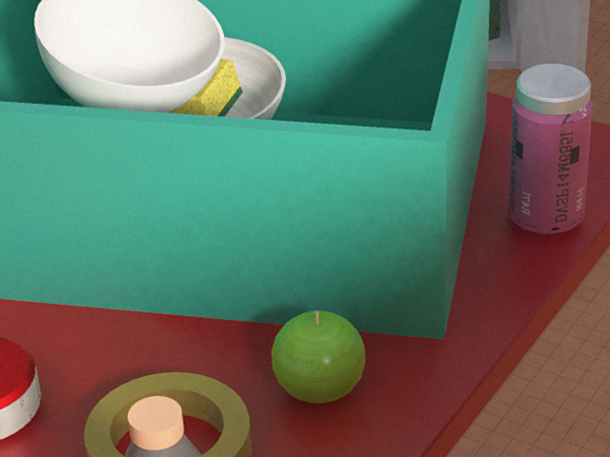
| the jar located at (550, 149) camera distance (cm) | 123 |
| the point at (437, 224) or the bowl located at (129, 50) in front | point at (437, 224) |
| the point at (183, 31) camera depth (cm) | 130 |
| the point at (412, 435) observed depth (cm) | 111 |
